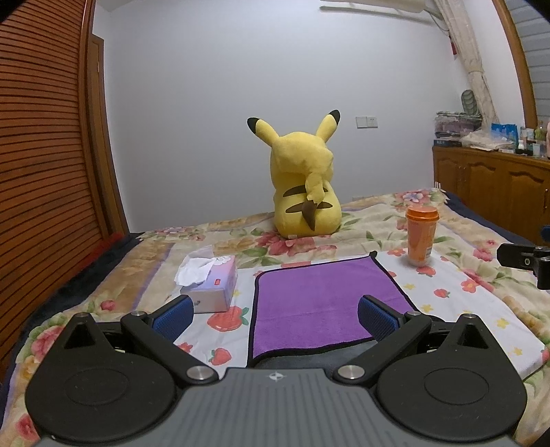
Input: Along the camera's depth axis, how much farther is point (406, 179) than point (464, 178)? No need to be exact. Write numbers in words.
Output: forty-two centimetres
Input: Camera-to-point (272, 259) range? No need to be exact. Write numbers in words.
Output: seventy-five centimetres
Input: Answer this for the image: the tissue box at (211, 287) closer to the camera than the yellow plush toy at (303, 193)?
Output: yes
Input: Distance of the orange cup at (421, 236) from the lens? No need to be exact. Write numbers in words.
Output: fifty-one centimetres
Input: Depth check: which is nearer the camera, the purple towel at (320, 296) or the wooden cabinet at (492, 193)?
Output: the purple towel
